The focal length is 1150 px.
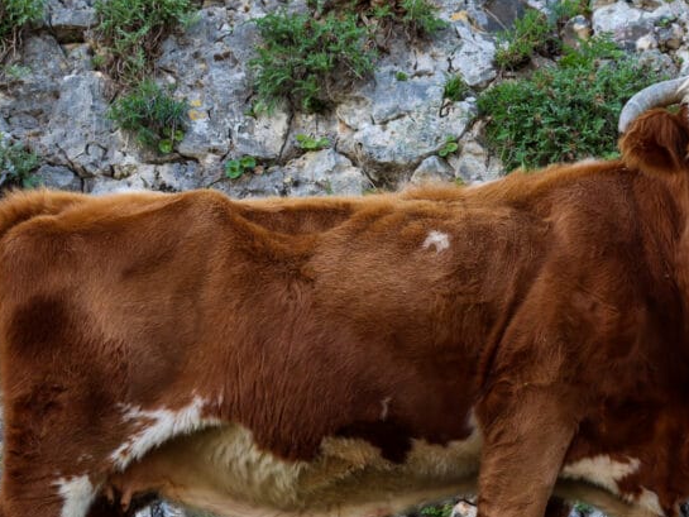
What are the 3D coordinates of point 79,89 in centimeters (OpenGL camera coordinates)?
(-262, 168, -1147)

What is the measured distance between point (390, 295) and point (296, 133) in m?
4.33

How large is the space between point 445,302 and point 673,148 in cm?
169

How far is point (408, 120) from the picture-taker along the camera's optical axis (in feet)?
36.1

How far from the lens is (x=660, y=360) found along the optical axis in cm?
710

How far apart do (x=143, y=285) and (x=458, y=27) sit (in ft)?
18.7

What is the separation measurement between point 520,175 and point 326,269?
156cm

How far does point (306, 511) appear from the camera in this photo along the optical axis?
24.4ft

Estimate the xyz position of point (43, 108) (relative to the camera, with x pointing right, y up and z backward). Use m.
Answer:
(-2.96, 1.48, -11.42)

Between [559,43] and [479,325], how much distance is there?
17.8 ft

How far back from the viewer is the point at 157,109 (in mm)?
11103

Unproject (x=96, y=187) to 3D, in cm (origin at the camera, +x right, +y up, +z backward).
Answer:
(-235, 67, -1103)

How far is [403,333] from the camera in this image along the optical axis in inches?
279

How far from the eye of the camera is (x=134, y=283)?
713 centimetres

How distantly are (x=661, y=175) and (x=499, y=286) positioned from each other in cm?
126

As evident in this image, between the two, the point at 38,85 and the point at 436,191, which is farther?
the point at 38,85

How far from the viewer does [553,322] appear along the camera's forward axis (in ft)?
22.6

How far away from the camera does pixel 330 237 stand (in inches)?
292

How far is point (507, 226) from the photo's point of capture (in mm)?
7294

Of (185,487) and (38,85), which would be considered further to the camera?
(38,85)

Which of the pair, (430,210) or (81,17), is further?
(81,17)
